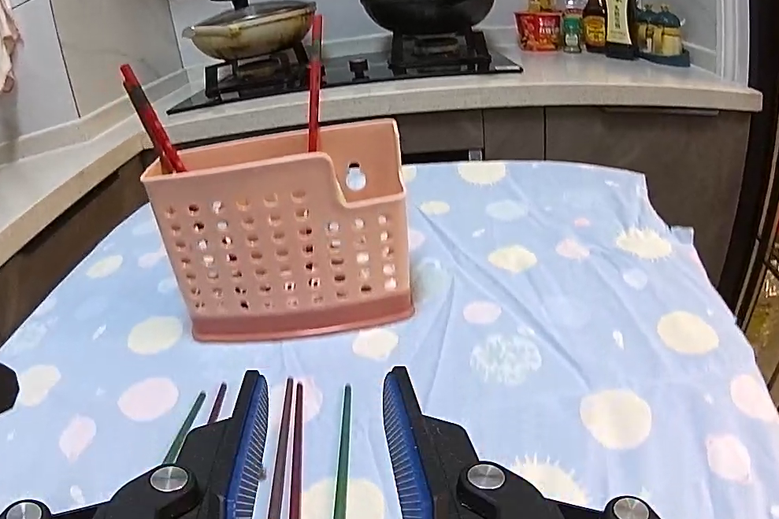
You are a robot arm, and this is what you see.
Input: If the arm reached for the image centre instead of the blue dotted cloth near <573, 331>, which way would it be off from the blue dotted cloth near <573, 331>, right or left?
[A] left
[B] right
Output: A
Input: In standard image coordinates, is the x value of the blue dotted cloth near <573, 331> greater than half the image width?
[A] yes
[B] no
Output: A
